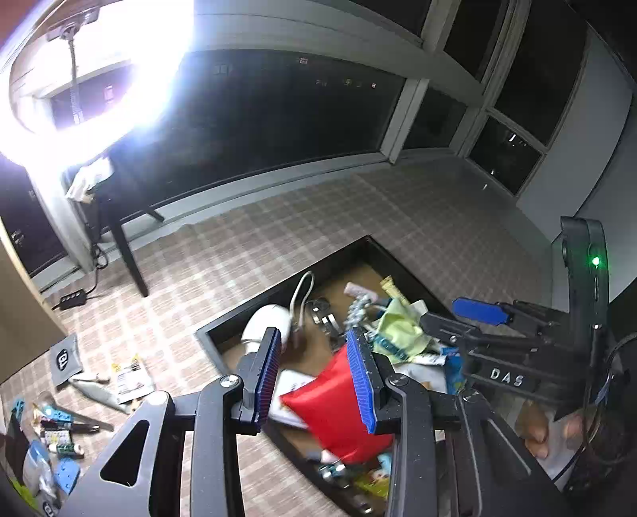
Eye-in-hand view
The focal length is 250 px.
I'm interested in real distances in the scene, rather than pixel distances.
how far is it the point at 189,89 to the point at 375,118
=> Approx. 51.9 cm
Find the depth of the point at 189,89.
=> Approx. 27.2 cm
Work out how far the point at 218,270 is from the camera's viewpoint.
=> Approx. 35.9 cm
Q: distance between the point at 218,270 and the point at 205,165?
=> Approx. 21.1 cm
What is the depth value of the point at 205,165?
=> Approx. 40.1 cm
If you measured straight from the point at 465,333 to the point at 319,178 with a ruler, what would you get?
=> Approx. 51.5 cm
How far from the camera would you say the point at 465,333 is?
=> Approx. 13.3 cm
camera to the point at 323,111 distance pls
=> Approx. 47.9 cm
